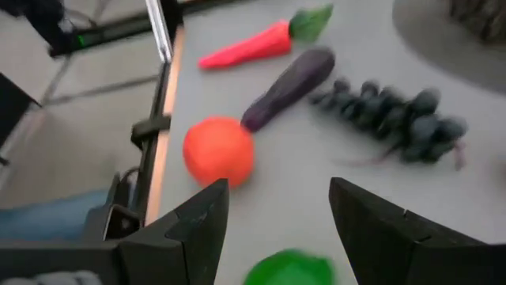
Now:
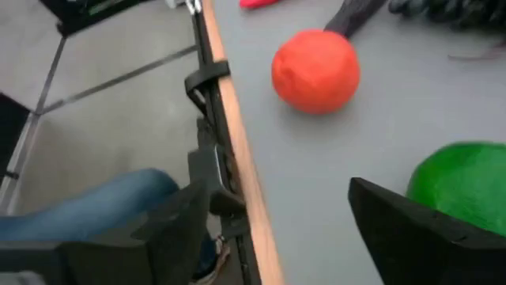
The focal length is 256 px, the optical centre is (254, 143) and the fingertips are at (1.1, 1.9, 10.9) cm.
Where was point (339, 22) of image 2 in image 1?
[260, 107]
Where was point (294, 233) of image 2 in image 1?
out of view
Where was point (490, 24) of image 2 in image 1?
[377, 134]
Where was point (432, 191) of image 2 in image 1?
out of view
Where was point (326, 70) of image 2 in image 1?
[216, 157]
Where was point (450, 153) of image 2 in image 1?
[270, 262]
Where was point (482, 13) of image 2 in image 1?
[371, 125]
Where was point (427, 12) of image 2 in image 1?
[339, 109]
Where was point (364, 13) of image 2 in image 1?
[283, 101]
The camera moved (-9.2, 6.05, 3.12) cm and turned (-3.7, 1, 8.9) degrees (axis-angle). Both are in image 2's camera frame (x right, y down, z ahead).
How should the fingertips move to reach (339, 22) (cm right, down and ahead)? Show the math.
Match in image 1: (260, 107)
Lens distortion: small
With the camera's turn undone = (260, 107) rotated by (3.7, -1, -8.9) degrees = (249, 90)
Shift in x = 249 - 339 = -90 px
Pixels from centre = 249 - 254 = -5 px
Depth = (focal length × move right - pixels from centre × move ahead) / shift = (256 × (-9.2) - (-5) × 3.12) / (-90) = (-2355.2 - (-15.6)) / (-90) = -2339.6 / (-90) = 26.0 cm
Right of the camera ≈ 8.8 cm
Down from the camera ≈ -12.3 cm
Offset = (right, down, depth) - fingertips = (8.8, -12.3, 26.0) - (1.1, 1.9, 10.9) = (7.7, -14.2, 15.1) cm
Would the fingertips close on that exact spot? no
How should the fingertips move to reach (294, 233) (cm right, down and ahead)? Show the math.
Match in image 1: out of view, so can't triangulate
Estimated depth ≈ 20.2 cm
Right of the camera = (x - centre x) × depth / focal length = (294 - 254) × 20.2 / 256 = 3.2 cm
Down from the camera = (y - centre y) × depth / focal length = (233 - 143) × 20.2 / 256 = 7.1 cm
Offset = (right, down, depth) - fingertips = (3.2, 7.1, 20.2) - (1.1, 1.9, 10.9) = (2.1, 5.2, 9.3) cm
Would the fingertips close on that exact spot? no
